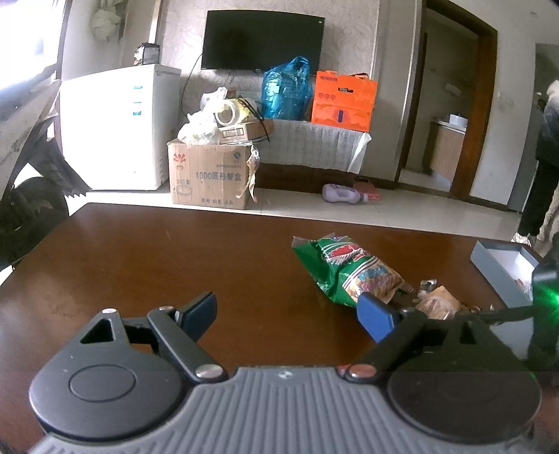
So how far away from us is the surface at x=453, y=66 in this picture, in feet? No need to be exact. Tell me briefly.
Somewhere near 8 ft.
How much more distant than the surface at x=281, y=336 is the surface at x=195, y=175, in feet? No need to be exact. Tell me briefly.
Just about 4 ft.
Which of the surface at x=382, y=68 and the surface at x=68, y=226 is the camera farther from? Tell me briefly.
the surface at x=382, y=68
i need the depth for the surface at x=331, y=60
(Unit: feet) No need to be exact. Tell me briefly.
I'd say 6 ft.
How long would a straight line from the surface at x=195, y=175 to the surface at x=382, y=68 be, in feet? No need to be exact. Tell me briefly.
Somewhere around 6 ft.
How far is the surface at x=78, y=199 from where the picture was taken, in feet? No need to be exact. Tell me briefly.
About 5 ft.
